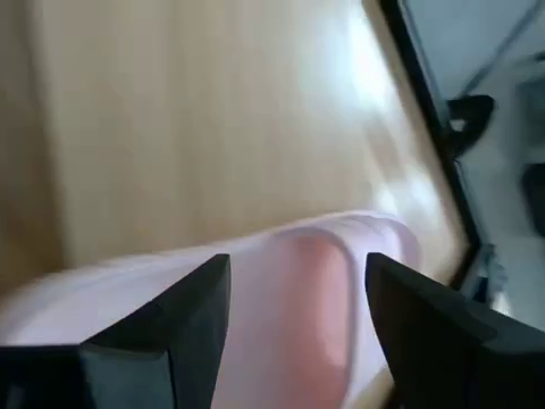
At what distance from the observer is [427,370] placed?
73 millimetres

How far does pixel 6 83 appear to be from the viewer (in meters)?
0.176

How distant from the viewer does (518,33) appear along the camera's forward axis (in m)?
2.766

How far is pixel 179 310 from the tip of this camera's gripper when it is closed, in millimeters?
48

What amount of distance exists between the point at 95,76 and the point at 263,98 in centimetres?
11.7

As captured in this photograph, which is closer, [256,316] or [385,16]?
[256,316]

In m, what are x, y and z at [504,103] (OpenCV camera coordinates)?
(1.637, -0.709, 2.589)

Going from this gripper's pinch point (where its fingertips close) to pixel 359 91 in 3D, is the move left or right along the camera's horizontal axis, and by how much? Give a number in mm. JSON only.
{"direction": "right", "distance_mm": 72}

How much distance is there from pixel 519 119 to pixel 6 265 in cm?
329.8

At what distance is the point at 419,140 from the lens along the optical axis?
0.414 meters

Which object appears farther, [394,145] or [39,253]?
[394,145]

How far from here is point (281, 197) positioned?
0.934 ft

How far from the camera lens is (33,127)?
0.601 ft

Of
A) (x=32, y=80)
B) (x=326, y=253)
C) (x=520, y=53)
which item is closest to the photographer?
(x=32, y=80)

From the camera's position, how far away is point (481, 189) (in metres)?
2.362

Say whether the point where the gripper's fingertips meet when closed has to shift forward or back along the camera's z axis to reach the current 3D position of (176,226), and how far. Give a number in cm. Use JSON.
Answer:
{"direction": "forward", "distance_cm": 12.2}

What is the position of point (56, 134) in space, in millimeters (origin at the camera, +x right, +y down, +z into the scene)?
(-113, -37, 190)

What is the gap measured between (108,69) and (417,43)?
0.321m

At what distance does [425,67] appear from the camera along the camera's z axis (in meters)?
0.397

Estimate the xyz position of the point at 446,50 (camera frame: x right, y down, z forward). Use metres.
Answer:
(1.009, -0.891, 2.128)

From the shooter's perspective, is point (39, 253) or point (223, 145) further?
point (223, 145)

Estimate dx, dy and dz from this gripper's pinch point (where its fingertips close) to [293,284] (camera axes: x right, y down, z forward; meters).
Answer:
(0.006, 0.039, 0.159)

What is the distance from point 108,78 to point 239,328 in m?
0.173

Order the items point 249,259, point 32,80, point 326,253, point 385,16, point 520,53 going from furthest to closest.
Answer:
1. point 520,53
2. point 385,16
3. point 326,253
4. point 249,259
5. point 32,80

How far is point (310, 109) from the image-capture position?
1.000ft

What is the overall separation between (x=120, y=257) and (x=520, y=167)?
3211 millimetres

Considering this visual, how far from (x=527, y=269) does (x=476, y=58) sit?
1646 millimetres
